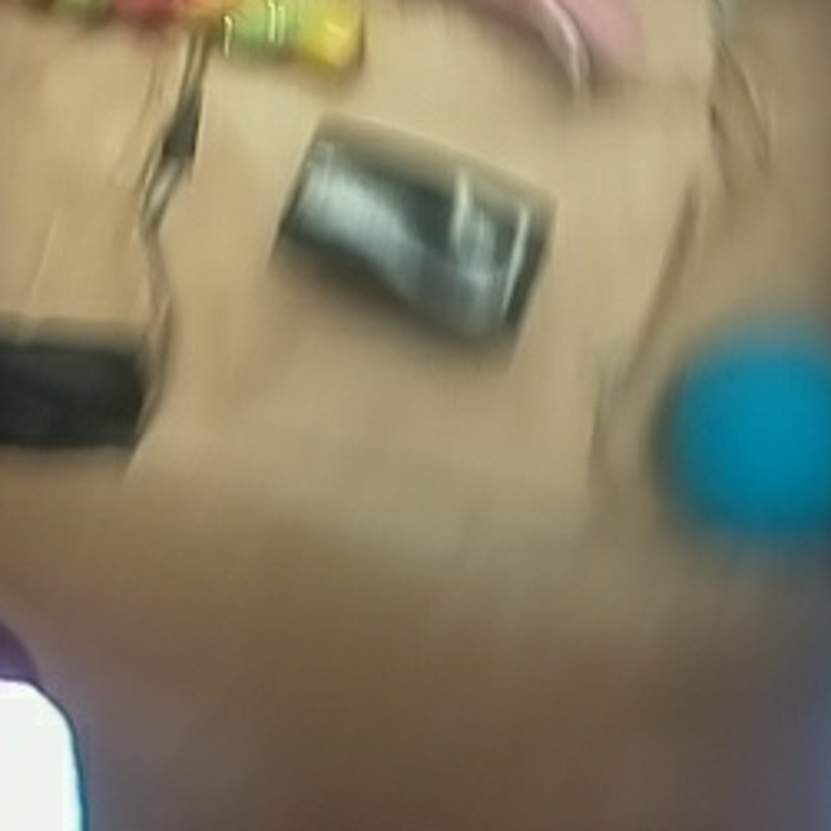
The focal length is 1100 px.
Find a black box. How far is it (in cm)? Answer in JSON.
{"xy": [18, 385], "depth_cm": 21.9}
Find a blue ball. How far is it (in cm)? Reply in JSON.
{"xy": [779, 428], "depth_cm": 18.8}
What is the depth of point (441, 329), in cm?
22.4
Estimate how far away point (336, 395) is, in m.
0.224
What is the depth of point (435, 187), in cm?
18.0
